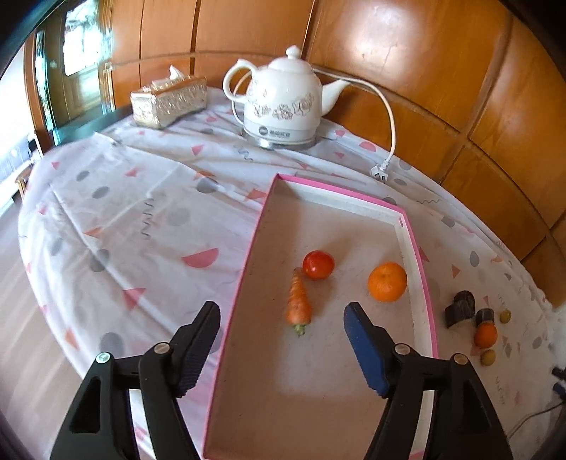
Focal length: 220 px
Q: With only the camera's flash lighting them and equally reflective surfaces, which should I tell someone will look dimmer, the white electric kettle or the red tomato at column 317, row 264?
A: the white electric kettle
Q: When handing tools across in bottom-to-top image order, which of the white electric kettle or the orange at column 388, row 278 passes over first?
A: the orange
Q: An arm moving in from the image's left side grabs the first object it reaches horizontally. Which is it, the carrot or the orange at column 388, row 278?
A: the carrot
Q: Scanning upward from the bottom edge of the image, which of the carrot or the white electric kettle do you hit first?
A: the carrot
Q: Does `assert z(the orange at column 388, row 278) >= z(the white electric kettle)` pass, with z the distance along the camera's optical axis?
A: no
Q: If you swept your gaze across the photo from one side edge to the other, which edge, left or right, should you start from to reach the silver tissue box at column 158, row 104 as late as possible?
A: right
